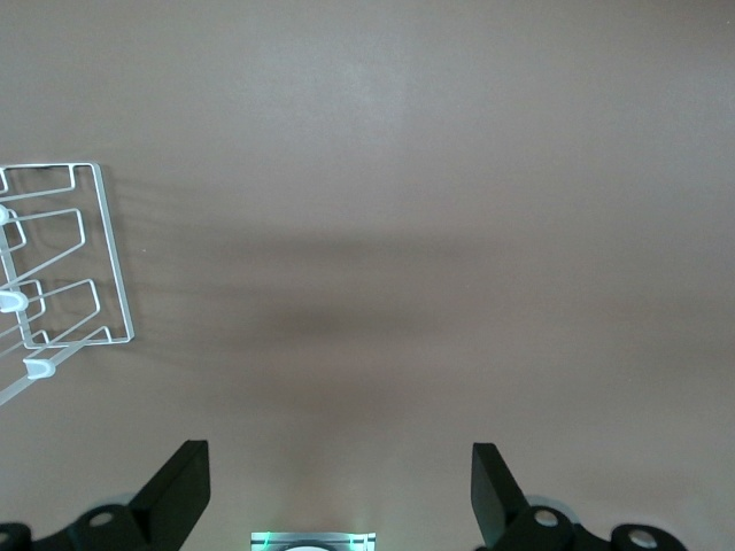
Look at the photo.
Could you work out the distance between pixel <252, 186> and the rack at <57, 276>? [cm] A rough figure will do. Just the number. 28
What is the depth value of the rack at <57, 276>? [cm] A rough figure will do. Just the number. 56
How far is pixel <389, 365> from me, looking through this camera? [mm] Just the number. 620
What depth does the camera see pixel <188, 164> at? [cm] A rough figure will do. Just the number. 53
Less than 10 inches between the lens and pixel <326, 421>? No
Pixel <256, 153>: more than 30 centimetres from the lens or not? Yes
